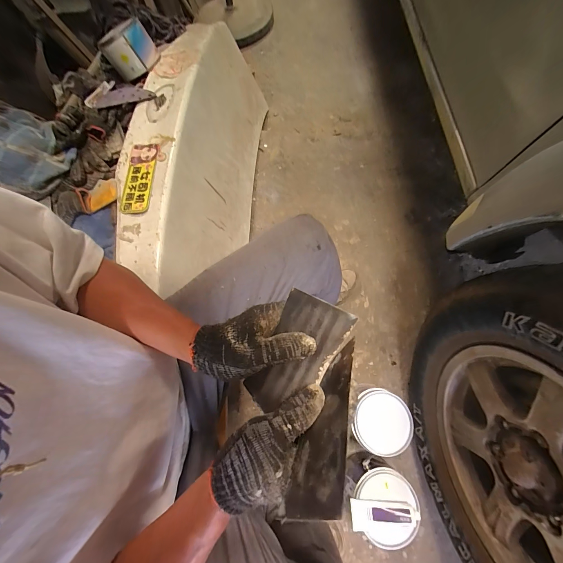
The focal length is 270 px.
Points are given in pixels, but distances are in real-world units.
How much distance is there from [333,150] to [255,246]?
81.0 cm

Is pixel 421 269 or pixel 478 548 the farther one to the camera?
pixel 421 269

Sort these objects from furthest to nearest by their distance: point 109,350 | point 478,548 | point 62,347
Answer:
point 478,548 → point 109,350 → point 62,347

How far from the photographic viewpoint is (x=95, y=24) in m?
0.732

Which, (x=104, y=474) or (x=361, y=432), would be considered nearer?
(x=104, y=474)

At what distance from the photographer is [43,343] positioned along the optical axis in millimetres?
228

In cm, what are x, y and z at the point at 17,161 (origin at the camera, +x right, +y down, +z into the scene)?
(-51.2, -23.2, 52.5)

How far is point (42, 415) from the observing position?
219mm

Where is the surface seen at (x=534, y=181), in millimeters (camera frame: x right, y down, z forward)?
(372, -147, 398)

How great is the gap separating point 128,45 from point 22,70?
29.0 centimetres

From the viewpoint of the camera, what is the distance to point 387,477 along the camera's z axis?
63.5cm

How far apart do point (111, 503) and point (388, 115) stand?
4.431ft

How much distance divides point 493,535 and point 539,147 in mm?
726

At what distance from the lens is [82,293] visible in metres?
0.315

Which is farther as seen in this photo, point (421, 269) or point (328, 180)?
point (328, 180)

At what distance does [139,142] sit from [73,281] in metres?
0.428

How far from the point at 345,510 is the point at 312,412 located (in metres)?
0.722

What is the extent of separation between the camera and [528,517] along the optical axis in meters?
0.470

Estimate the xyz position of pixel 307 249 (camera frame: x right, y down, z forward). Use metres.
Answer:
(0.042, -0.052, 0.436)

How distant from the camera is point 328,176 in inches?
40.88

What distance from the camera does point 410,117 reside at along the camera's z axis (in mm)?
1049

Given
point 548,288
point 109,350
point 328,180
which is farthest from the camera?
point 328,180

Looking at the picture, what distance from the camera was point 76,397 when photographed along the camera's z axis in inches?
9.89
